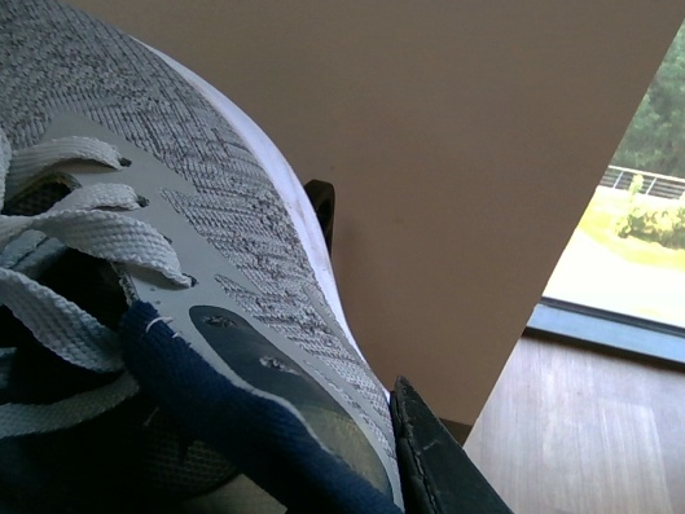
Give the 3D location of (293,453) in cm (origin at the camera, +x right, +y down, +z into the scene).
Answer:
(-0.6, 2.3, 5.9)

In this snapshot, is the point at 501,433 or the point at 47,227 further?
the point at 501,433

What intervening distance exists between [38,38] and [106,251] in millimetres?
88

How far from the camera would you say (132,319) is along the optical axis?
0.229 ft

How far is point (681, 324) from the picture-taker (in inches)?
45.10

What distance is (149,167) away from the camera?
114 millimetres

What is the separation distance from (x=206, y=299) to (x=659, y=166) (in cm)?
105.8

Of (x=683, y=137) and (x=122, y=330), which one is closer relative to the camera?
(x=122, y=330)

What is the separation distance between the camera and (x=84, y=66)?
0.430 feet

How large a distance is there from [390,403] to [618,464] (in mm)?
955

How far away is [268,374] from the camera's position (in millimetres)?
68

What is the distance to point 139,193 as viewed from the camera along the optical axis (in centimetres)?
10.4

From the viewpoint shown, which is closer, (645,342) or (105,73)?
(105,73)

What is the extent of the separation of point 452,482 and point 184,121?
10.1 cm

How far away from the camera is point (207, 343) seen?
6.9cm

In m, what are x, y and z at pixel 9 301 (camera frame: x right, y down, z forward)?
(-0.051, 0.007, 0.077)

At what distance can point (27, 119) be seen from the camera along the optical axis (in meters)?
0.122

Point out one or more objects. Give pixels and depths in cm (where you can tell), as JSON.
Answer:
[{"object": "beige wall", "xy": [470, 131]}, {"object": "matching grey shoe", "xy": [161, 170], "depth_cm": 11.5}, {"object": "window", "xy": [677, 220]}]
